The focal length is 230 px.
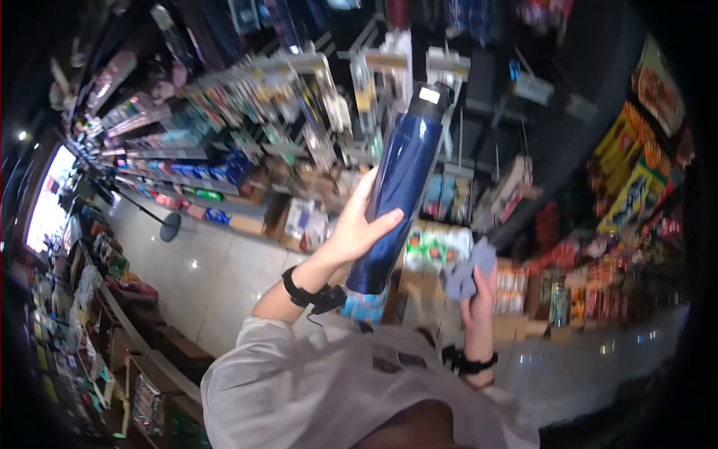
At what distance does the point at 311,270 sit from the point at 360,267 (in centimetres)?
7.3

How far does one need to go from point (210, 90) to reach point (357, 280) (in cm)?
73.3

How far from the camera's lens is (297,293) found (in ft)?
1.12

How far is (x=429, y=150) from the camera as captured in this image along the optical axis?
0.25 m

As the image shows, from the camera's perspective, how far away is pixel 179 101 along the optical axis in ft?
2.12

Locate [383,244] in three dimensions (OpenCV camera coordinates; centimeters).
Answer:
(4.5, 3.8, 30.8)

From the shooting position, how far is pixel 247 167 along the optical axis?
3.425 ft

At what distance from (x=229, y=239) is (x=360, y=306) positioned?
114.1cm

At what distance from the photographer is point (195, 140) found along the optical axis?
0.73m

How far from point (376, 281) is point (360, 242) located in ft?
0.29

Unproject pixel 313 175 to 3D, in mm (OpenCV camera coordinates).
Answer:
(-165, -184, 1024)

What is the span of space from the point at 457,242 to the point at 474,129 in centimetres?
62.4

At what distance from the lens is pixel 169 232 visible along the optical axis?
1.93 meters

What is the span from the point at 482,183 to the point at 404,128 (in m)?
0.76

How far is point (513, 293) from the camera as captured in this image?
1047 mm

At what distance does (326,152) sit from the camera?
83.4cm

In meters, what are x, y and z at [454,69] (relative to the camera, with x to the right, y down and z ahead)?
(0.224, -0.315, 0.384)

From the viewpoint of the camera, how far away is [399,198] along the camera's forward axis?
10.96 inches
